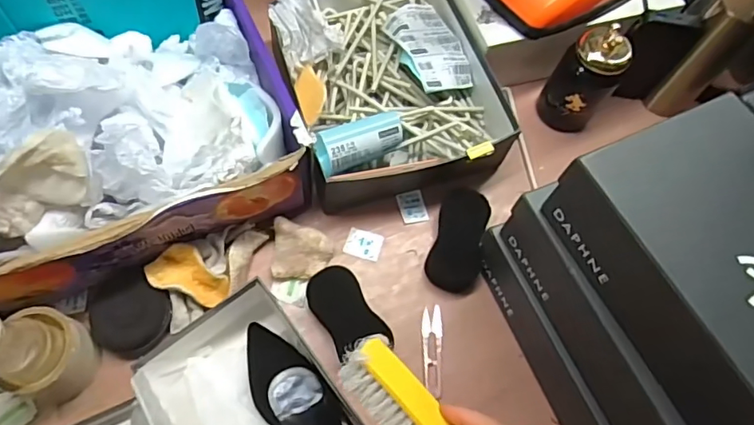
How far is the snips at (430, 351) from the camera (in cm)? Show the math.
Edge pixels: (436, 304), (436, 399)
True size ≈ 11.1 cm
Size in pixels = 399 - 304 = 95 px
Focal length ≈ 530 px
Depth = focal length · true size / size in pixels = 530 · 11.1 / 95 = 61.9 cm
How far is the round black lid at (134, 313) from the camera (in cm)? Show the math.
Edge pixels: (129, 268), (129, 359)
True size ≈ 10.7 cm
Size in pixels = 359 - 268 = 91 px
Depth = focal length · true size / size in pixels = 530 · 10.7 / 91 = 62.3 cm
